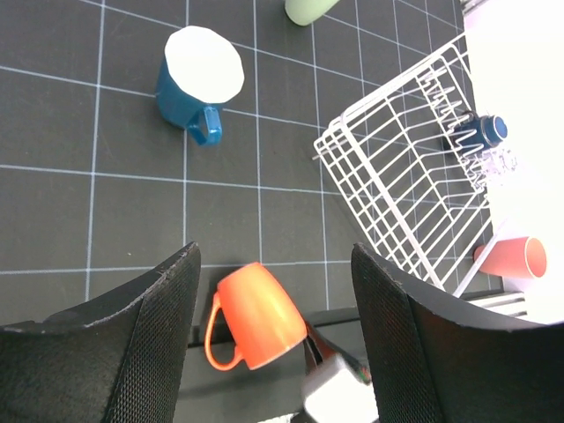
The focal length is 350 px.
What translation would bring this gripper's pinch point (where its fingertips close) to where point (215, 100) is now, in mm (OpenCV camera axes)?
(-66, -135, 206)

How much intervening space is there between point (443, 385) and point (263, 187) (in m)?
0.43

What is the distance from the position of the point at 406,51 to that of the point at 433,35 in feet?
0.37

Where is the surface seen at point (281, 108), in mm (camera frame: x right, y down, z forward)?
(-2, -161, 532)

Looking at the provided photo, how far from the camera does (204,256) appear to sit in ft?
1.44

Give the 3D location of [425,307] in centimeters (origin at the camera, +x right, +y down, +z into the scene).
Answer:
(3.5, 2.3, 8.3)

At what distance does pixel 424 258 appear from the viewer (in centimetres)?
46.5

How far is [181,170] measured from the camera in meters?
0.44

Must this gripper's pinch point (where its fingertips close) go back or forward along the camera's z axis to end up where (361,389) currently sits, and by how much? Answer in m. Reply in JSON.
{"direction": "forward", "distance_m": 0.106}

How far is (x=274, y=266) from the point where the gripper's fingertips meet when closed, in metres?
0.34

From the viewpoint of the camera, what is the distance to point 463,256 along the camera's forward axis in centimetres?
68.3

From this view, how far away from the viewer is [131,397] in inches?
3.32

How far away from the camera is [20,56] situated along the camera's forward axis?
0.38 m

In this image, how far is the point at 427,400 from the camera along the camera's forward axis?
8.0cm

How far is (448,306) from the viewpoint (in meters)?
0.09

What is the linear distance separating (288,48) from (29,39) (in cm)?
34.9

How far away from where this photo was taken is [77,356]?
0.202ft

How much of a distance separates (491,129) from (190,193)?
0.55 m

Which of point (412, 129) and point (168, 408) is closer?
point (168, 408)

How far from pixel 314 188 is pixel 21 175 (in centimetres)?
36.9

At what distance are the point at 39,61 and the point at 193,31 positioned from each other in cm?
18.4

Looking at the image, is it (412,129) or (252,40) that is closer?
(252,40)

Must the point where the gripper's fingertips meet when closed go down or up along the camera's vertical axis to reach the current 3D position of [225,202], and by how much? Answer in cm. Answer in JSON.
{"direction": "up", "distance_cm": 3.3}

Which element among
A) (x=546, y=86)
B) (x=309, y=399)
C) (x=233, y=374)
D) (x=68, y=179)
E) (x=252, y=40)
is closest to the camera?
(x=309, y=399)

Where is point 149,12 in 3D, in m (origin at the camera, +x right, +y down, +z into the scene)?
(-0.177, -0.267, 0.455)

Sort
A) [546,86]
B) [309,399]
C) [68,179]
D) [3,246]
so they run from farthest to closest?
[546,86] → [68,179] → [3,246] → [309,399]
